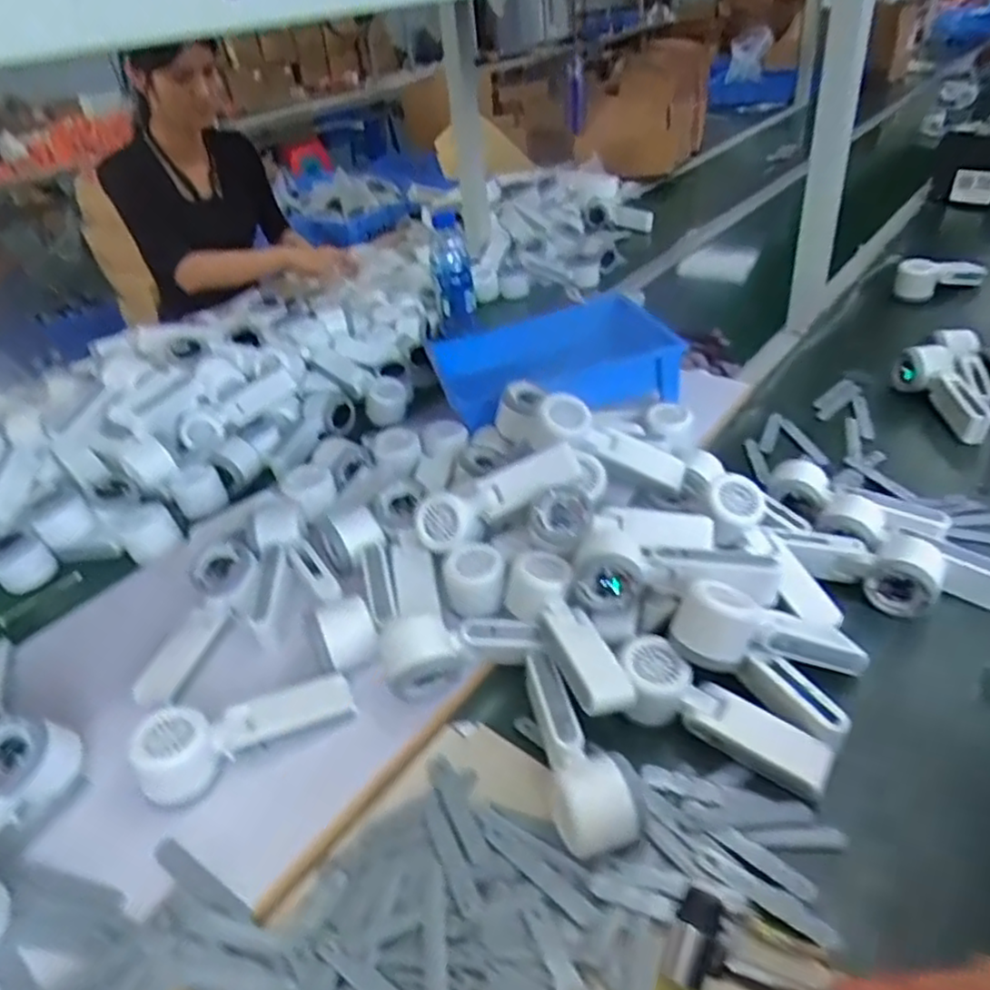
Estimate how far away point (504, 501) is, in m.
0.653
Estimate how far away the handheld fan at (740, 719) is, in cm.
54.1
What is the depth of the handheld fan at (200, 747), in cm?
55.1
